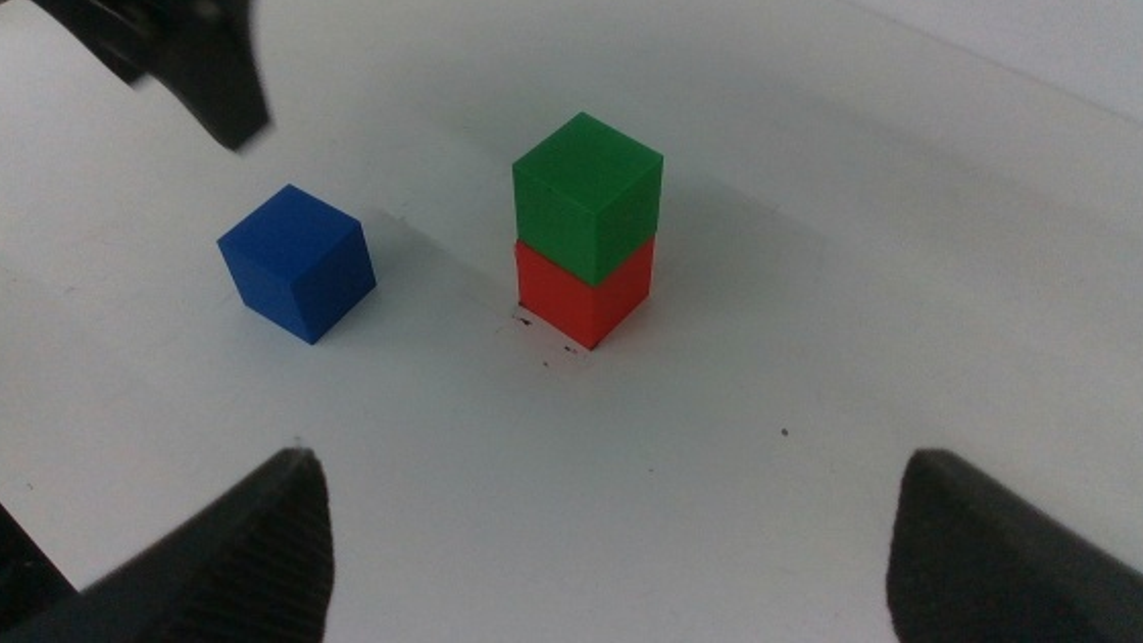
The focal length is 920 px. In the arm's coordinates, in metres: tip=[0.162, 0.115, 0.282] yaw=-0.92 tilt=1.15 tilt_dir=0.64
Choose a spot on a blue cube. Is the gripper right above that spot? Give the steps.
Blue cube: at (296, 254)
Going straight down, the gripper lands: below the image
Error right in the image ≈ -0.131 m
Error up in the image ≈ 0.266 m
Image right, in the arm's axes = (cos(yaw), sin(yaw)) = (cos(-0.92), sin(-0.92)) = (0.606, -0.796)
Image up, in the arm's axes = (-sin(yaw), cos(yaw)) = (0.796, 0.606)
Move = error right × image right + error up × image up = -0.131 × (0.606, -0.796) + 0.266 × (0.796, 0.606) = (0.132, 0.265) m
Target = tip + move = (0.162, 0.115) + (0.132, 0.265) = (0.294, 0.380) m
Distance to move = √(0.132² + 0.265²) = 0.296 m
Lined up (within 0.02 m)? 0.296 ≥ 0.02, so no
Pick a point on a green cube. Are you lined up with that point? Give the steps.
Green cube: at (586, 180)
Going straight down, the gripper lands: below the image
Error right in the image ≈ 0.008 m
Error up in the image ≈ 0.260 m
Image right, in the arm's axes = (cos(yaw), sin(yaw)) = (cos(-0.92), sin(-0.92)) = (0.606, -0.796)
Image up, in the arm's axes = (-sin(yaw), cos(yaw)) = (0.796, 0.606)
Move = error right × image right + error up × image up = 0.008 × (0.606, -0.796) + 0.260 × (0.796, 0.606) = (0.212, 0.151) m
Target = tip + move = (0.162, 0.115) + (0.212, 0.151) = (0.374, 0.266) m
Distance to move = √(0.212² + 0.151²) = 0.260 m
Lined up (within 0.02 m)? 0.260 ≥ 0.02, so no
